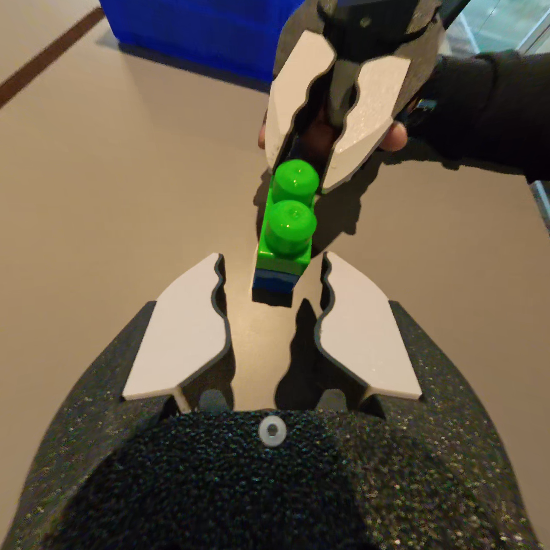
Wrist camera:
[request] How far from the camera would you say the spot at column 418, row 164 is? Answer in cm. Reply in plain English.
[reply] I'd estimate 28.0 centimetres.
[request] How far is the spot at column 157, row 277 from where the picture was taken? Answer in cm. Reply in plain English.
[reply] 17.5 centimetres, roughly.
[request] Determine whether the green two-stud block @ column 286, row 226 is located at a distance greater than 6 centimetres from the camera. True or false?
[reply] true
[request] What's the 3D distance the spot at column 475, row 384 to the green two-stud block @ column 286, row 226? Answer in cm. Reply in plain English.
[reply] 19.6 centimetres or so.
[request] Along the viewing direction, how far away is the blue block @ column 274, row 283? Answer in cm. Reply in plain English.
[reply] 16.5 centimetres, roughly.
[request] Find the distance between the spot at column 117, row 154 and the blue block @ column 274, row 283. Answer in cm. Reply in plain English.
[reply] About 19.5 centimetres, straight-line.
